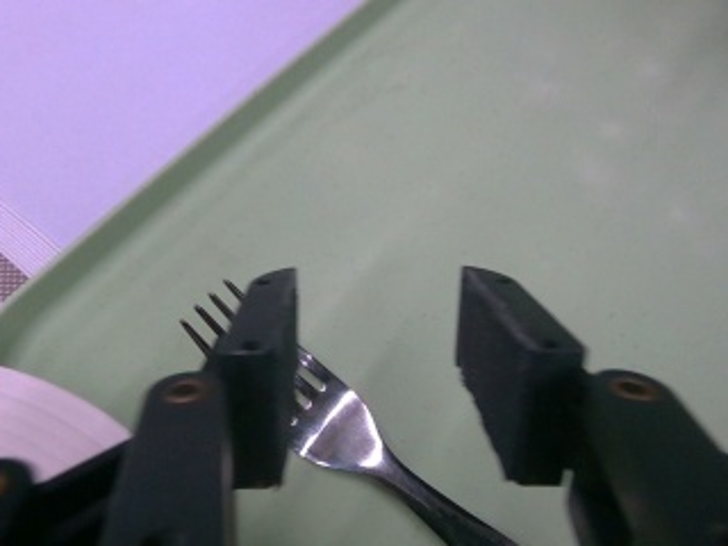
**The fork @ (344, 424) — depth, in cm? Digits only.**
14.8

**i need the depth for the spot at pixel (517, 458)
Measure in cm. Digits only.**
7.7

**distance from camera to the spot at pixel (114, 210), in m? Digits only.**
0.174

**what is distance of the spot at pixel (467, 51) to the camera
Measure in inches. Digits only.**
9.2

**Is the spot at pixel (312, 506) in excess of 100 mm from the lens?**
Yes.

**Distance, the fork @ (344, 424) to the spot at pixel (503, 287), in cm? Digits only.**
7.7

